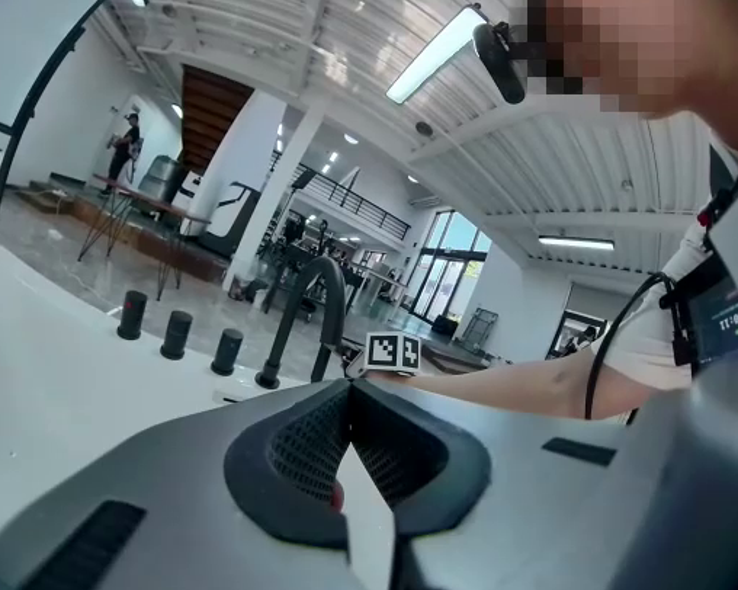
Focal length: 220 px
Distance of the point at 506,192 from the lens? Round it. Estimated at 9 ft.
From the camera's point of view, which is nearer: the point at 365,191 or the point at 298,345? The closer one is the point at 298,345.
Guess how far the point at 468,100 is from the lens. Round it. 5 ft or so.
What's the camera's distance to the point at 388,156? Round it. Somewhere near 9 ft.
